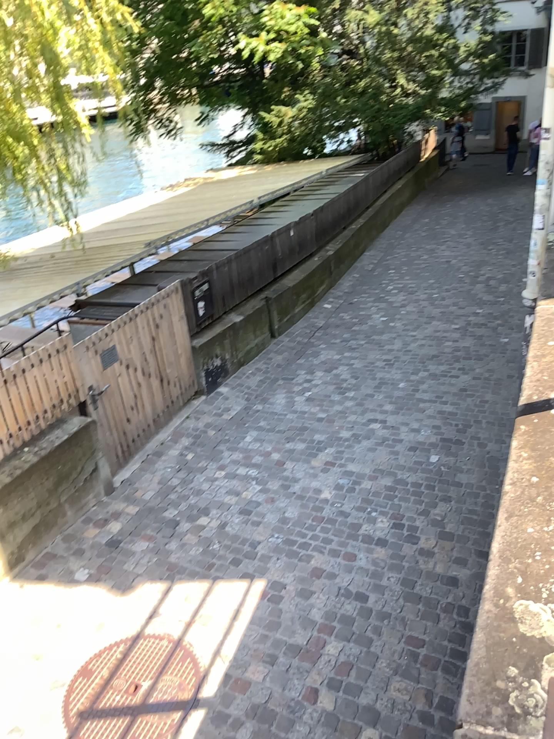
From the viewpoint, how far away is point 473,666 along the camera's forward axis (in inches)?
56.4

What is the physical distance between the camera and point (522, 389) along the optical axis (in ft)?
7.72

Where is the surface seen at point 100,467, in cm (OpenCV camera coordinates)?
(-139, 78, 480)

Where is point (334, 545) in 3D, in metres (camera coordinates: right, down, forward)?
(0.38, 1.19, 4.09)

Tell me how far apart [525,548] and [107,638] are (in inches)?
106

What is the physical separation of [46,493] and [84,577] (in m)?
0.64

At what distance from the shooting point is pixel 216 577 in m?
3.93

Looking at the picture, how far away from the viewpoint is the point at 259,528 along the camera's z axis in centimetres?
433

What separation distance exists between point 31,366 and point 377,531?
259 centimetres

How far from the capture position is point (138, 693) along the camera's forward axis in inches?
124

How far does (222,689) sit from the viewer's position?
3.12 meters

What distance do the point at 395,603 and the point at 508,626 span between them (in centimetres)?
221

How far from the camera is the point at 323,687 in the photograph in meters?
3.10

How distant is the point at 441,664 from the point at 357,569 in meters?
0.83

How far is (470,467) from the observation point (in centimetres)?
470

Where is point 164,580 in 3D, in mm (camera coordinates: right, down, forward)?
(-728, 1364, 3936)

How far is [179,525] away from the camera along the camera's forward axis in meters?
4.43
